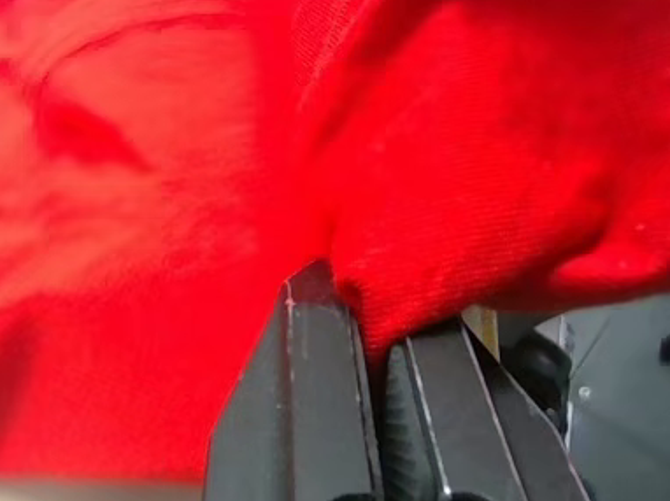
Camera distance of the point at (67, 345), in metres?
0.108 m.
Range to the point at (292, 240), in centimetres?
10.1 cm.
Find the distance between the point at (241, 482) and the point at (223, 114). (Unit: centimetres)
7.9 cm.
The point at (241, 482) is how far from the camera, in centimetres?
6.1 cm.
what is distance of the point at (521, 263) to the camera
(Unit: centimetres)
7.3 cm.
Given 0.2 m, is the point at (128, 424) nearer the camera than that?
Yep.
